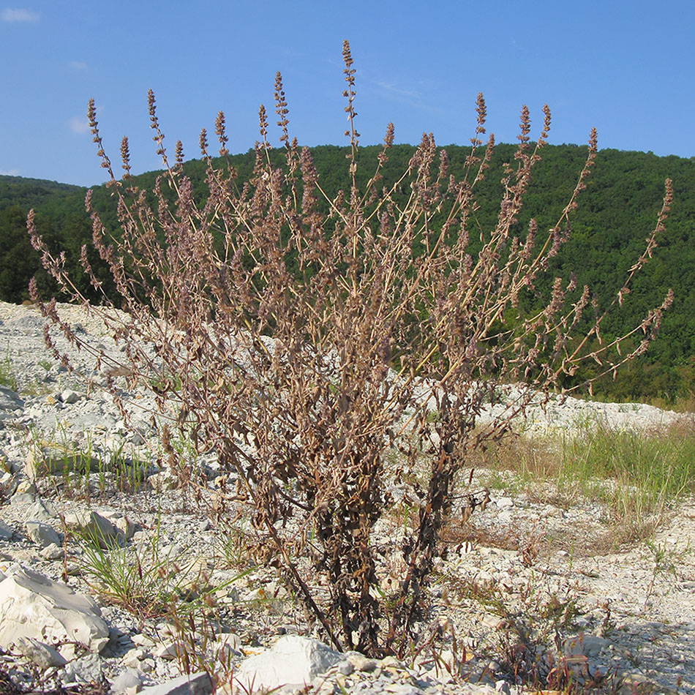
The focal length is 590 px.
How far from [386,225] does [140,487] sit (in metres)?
3.03

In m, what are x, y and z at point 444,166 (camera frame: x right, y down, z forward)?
(0.46, -0.86, 2.81)

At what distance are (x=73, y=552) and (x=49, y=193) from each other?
43348 millimetres

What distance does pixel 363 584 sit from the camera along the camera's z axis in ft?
7.79

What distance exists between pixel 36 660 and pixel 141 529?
1.79 m

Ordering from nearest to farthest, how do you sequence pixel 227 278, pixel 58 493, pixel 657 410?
pixel 227 278
pixel 58 493
pixel 657 410

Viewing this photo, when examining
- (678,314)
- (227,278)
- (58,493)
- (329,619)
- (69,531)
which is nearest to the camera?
(227,278)

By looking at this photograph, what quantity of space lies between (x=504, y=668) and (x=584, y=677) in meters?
0.39

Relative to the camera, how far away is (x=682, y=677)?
2.55 m

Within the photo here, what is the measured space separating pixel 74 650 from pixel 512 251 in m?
2.45

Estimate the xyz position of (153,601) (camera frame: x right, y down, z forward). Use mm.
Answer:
(-864, 1135, 2648)

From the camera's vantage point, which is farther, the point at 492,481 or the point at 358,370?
the point at 492,481

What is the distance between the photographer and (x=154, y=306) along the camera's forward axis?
285cm

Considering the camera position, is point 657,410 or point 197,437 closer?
point 197,437

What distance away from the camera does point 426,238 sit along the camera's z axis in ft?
9.75

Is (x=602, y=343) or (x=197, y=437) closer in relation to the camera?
(x=197, y=437)

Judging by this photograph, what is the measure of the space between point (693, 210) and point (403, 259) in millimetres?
39008

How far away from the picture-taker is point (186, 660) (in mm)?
1932

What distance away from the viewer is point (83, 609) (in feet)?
7.66

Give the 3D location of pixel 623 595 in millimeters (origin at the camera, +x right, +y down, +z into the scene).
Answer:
(1604, 1439, 3445)

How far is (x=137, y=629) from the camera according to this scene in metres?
2.47

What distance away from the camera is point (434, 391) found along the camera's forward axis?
89.3 inches

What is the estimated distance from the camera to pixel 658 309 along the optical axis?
2848mm
